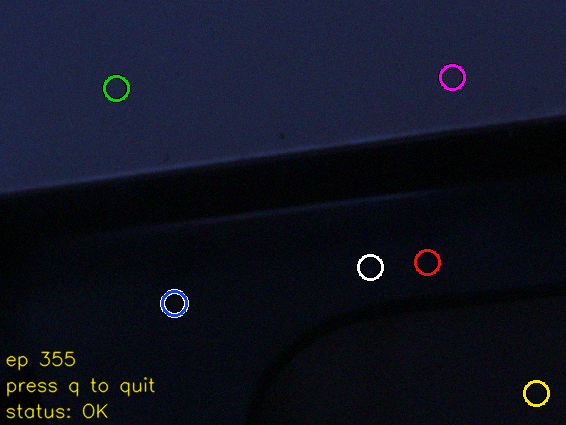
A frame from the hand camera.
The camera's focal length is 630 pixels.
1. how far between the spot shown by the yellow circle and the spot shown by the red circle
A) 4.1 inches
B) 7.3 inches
A
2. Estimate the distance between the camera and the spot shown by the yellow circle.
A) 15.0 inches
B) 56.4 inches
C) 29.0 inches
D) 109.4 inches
A
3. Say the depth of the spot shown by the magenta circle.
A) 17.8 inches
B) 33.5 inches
A
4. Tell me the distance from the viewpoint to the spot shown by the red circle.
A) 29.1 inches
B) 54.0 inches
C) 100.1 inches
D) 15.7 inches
D
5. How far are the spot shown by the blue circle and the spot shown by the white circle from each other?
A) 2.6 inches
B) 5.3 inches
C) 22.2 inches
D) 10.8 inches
B
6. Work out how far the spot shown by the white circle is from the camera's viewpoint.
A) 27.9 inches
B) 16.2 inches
B
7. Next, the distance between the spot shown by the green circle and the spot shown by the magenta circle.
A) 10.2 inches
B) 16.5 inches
A
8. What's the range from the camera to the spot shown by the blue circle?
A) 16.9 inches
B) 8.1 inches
A
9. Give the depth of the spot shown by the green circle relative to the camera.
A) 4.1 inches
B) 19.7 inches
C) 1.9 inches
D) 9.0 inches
B
